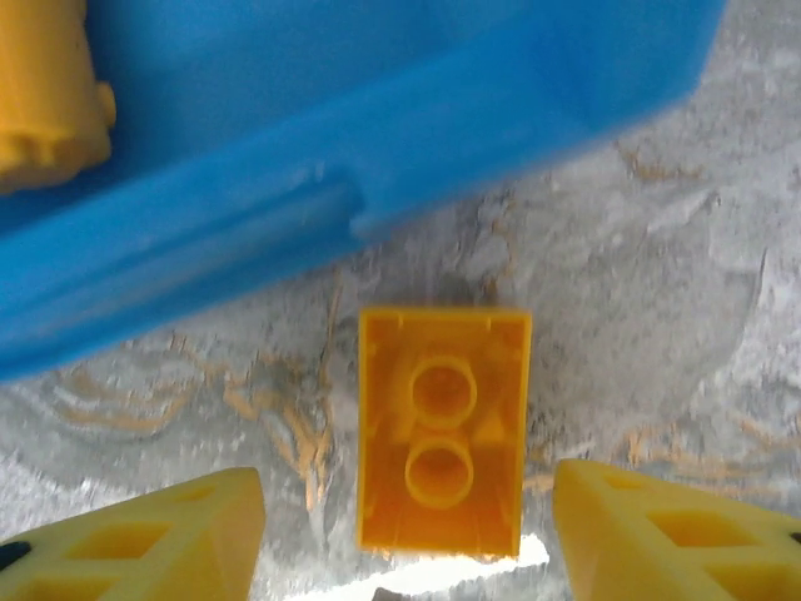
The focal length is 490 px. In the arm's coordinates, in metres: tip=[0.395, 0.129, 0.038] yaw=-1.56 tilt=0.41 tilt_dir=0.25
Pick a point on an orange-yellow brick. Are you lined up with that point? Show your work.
Orange-yellow brick: at (441, 426)
Going straight down, the gripper lands at: (408, 482)
Error right in the image ≈ 0.006 m
Error up in the image ≈ 0.011 m
Image right, in the arm's axes = (cos(yaw), sin(yaw)) = (cos(-1.56), sin(-1.56)) = (0.011, -1.000)
Image up, in the arm's axes = (-sin(yaw), cos(yaw)) = (1.000, 0.011)
Move = error right × image right + error up × image up = 0.006 × (0.011, -1.000) + 0.011 × (1.000, 0.011) = (0.011, -0.006) m
Target = tip + move = (0.395, 0.129) + (0.011, -0.006) = (0.406, 0.123) m
Length of the move = √(0.011² + (-0.006)²) = 0.013 m
Lined up (within 0.02 m)? 0.013 < 0.02, so yes
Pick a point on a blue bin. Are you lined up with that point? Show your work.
Blue bin: at (376, 113)
Going straight down, the gripper lands at: (408, 482)
Error right in the image ≈ 0.001 m
Error up in the image ≈ 0.058 m
Image right, in the arm's axes = (cos(yaw), sin(yaw)) = (cos(-1.56), sin(-1.56)) = (0.011, -1.000)
Image up, in the arm's axes = (-sin(yaw), cos(yaw)) = (1.000, 0.011)
Move = error right × image right + error up × image up = 0.001 × (0.011, -1.000) + 0.058 × (1.000, 0.011) = (0.058, 0.000) m
Target = tip + move = (0.395, 0.129) + (0.058, 0.000) = (0.453, 0.129) m
Length of the move = √(0.058² + 0.000²) = 0.058 m
Lined up (within 0.02 m)? 0.058 ≥ 0.02, so no
